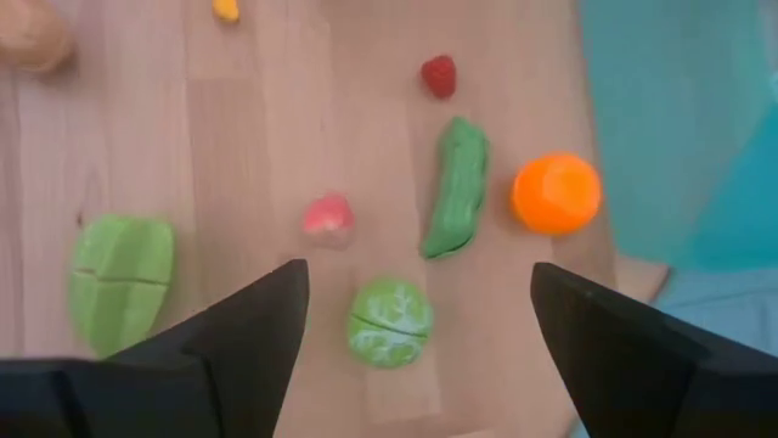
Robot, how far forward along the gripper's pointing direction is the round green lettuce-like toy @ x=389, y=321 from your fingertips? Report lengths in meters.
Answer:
About 0.085 meters
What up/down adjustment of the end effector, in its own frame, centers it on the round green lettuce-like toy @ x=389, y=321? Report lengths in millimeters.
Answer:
Down by 73 millimeters
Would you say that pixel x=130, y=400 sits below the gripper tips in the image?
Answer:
Yes
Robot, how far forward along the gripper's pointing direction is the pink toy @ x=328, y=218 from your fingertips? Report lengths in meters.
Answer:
About 0.121 meters
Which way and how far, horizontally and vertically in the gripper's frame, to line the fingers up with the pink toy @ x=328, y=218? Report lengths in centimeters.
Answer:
Left by 4.6 centimeters and down by 2.6 centimeters
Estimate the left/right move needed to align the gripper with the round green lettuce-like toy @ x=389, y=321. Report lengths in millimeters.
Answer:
Left by 10 millimeters
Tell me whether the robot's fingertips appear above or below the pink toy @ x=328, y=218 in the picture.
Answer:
Below
